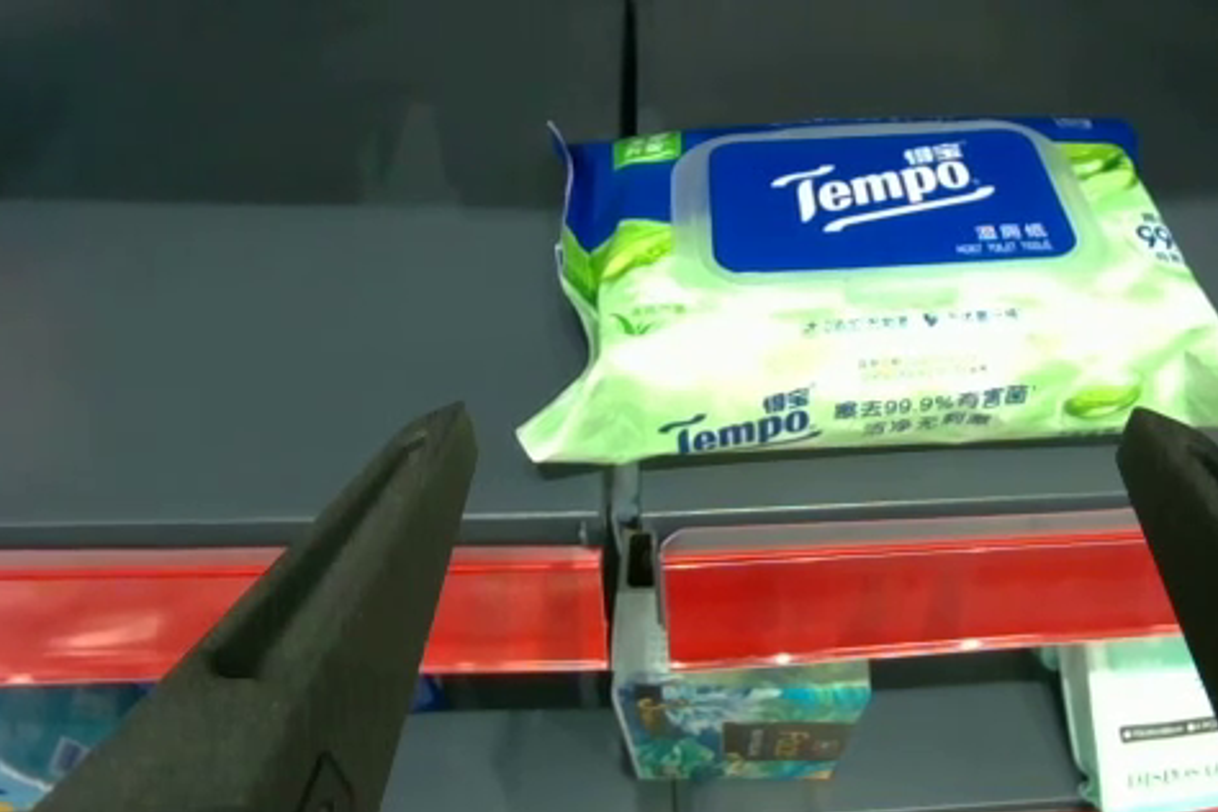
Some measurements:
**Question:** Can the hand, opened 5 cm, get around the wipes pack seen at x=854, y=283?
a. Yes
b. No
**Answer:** b

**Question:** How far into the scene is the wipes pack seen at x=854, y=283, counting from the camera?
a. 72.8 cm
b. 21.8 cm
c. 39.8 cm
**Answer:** b

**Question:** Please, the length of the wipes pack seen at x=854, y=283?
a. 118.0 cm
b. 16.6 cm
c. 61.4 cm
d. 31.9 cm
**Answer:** b

